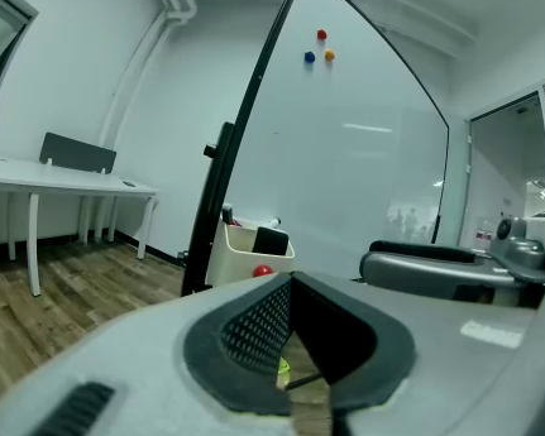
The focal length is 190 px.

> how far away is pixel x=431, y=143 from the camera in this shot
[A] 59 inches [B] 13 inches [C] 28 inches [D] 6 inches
[C] 28 inches
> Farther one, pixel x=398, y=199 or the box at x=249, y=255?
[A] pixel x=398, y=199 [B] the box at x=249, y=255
[A] pixel x=398, y=199
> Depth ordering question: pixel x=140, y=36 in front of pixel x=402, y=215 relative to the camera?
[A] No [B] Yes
[A] No
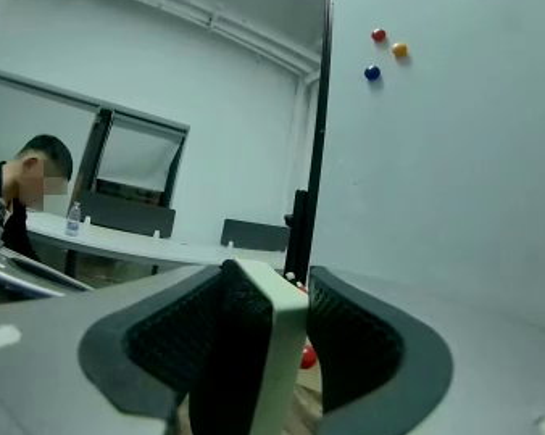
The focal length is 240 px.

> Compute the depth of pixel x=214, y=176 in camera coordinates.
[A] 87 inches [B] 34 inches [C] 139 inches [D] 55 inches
[A] 87 inches
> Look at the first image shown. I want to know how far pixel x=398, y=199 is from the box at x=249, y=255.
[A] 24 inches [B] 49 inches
[A] 24 inches
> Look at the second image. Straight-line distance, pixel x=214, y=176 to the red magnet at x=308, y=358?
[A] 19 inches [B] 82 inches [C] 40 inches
[B] 82 inches
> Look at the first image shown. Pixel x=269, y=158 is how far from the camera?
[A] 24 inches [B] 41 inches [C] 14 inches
[C] 14 inches
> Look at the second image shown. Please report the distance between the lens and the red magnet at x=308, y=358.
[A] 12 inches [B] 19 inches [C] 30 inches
[A] 12 inches
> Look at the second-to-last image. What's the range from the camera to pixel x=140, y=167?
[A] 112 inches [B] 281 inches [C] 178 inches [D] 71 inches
[D] 71 inches
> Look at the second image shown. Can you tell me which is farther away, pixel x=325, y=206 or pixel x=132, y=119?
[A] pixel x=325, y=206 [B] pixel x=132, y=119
[B] pixel x=132, y=119
